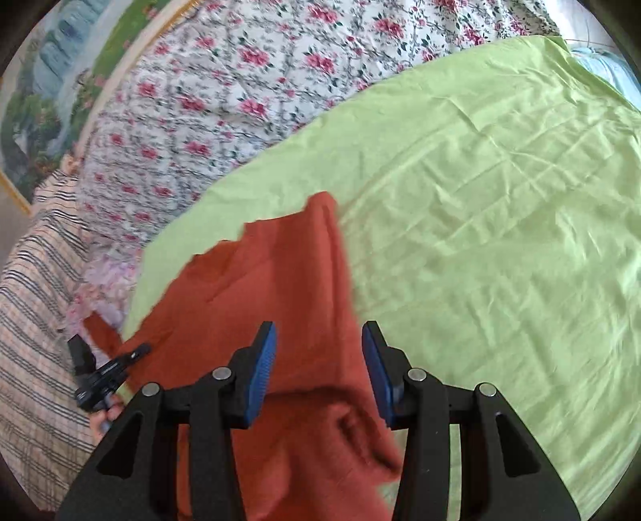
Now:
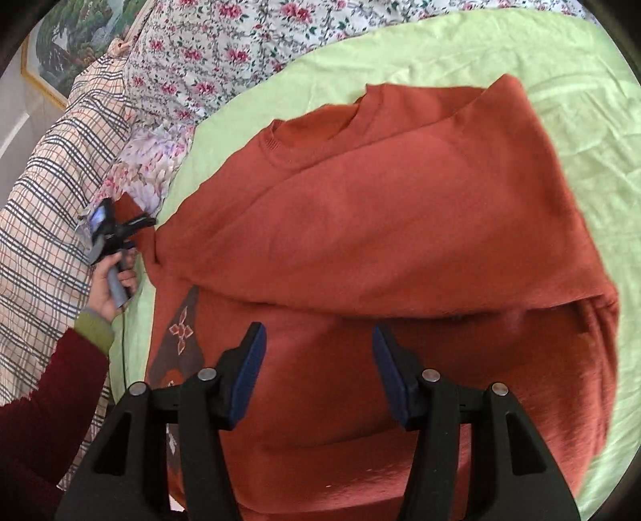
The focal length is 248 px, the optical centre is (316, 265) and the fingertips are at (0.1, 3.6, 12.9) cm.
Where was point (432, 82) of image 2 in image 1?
[293, 205]
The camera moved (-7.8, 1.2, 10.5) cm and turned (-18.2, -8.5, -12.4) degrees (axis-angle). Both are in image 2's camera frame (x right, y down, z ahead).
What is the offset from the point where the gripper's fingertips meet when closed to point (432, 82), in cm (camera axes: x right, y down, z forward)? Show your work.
In image 1: (293, 205)
Lens distortion: too large to triangulate
Estimated depth: about 19.0 cm
Right of the camera: about 12.4 cm
Down from the camera: about -19.6 cm
Offset = (right, down, depth) - fingertips = (12.4, -19.6, 19.0) - (0.1, 3.6, 12.9) = (12.3, -23.2, 6.1) cm
Between the fingers? no
